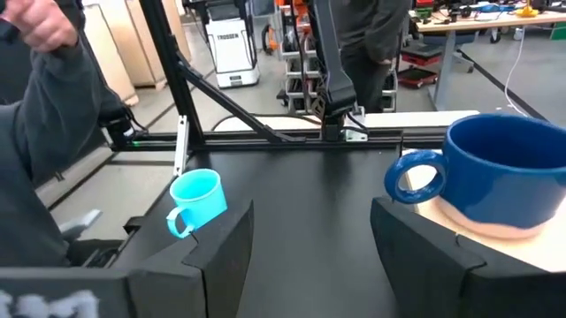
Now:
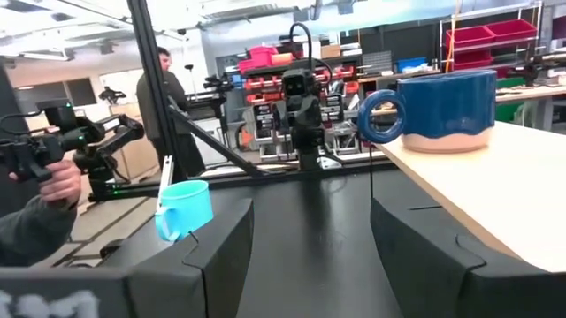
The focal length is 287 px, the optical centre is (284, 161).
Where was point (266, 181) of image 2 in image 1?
[284, 148]
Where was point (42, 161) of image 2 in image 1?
hidden
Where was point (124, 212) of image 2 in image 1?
[153, 119]
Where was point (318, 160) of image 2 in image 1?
[342, 131]
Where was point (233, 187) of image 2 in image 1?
[248, 151]
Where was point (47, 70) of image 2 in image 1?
out of view
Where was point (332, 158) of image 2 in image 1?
[358, 130]
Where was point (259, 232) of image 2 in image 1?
[271, 229]
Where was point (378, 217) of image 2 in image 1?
on the gripper
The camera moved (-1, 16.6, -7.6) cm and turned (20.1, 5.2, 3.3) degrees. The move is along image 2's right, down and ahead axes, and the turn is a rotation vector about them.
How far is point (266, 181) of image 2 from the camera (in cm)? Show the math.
In image 1: (284, 148)
Lens distortion: small
Without the rotation = (284, 148) rotated by (-20.1, -5.2, -3.3) degrees = (259, 253)
Disparity in y = 253 − 181 = 72 px
Pixels from centre = 253 − 161 = 92 px
Depth = (focal length × move down − pixels from centre × move ahead) / disparity = (287 × 16.6 − 92 × (-7.6)) / 72 = (4764.2 − (-699.2)) / 72 = 5463.4 / 72 = 75.9 cm
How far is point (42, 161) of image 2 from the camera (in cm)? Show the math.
In image 1: hidden, so can't triangulate
Estimated depth ≈ 51.3 cm
